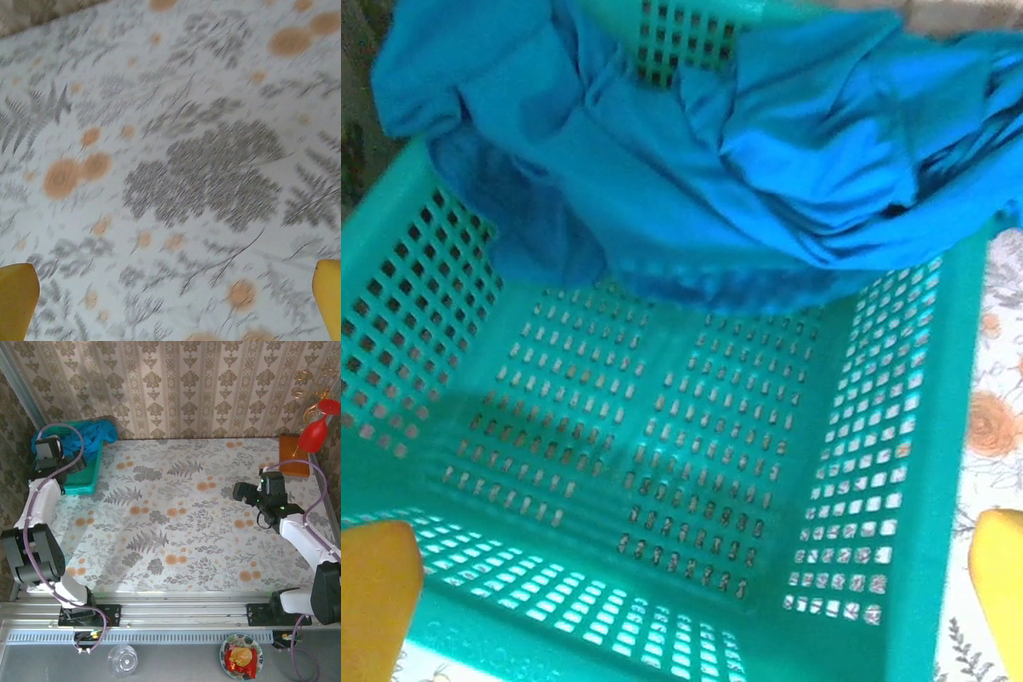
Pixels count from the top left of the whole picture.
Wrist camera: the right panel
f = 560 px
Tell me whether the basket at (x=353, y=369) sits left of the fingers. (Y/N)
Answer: Y.
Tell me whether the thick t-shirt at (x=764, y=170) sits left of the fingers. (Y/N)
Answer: N.
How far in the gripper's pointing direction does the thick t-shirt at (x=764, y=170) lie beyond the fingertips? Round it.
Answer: Around 19 centimetres.
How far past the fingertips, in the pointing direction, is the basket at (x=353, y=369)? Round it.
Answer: Around 14 centimetres.
